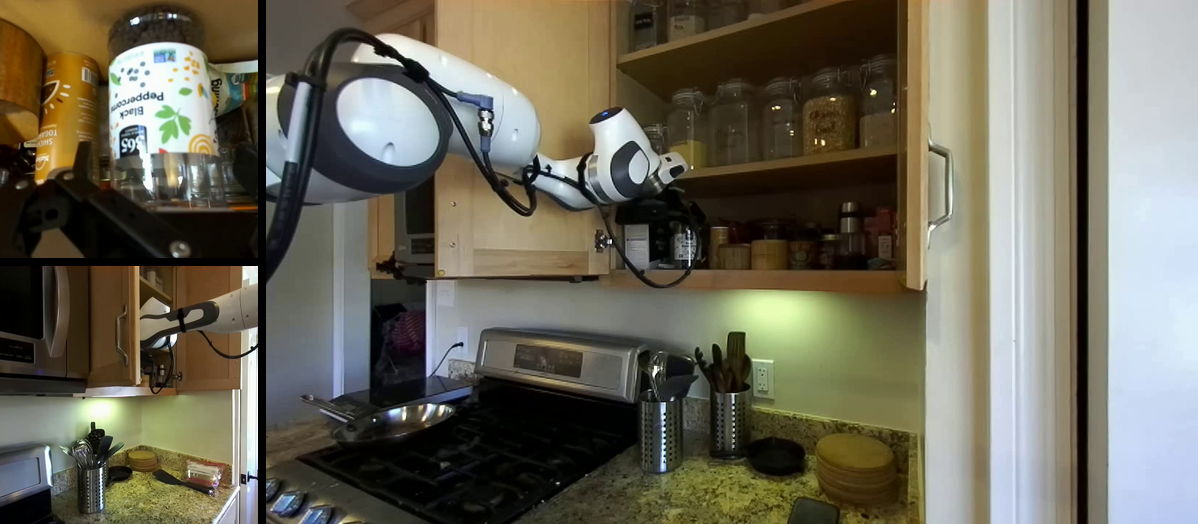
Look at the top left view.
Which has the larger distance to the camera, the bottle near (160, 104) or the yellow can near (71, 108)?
The yellow can.
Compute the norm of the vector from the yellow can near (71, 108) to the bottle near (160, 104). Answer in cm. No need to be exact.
8 centimeters.
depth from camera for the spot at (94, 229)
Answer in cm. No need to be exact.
10 centimeters.
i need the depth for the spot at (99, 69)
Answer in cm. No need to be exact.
24 centimeters.
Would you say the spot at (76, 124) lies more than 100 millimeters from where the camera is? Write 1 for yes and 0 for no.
1
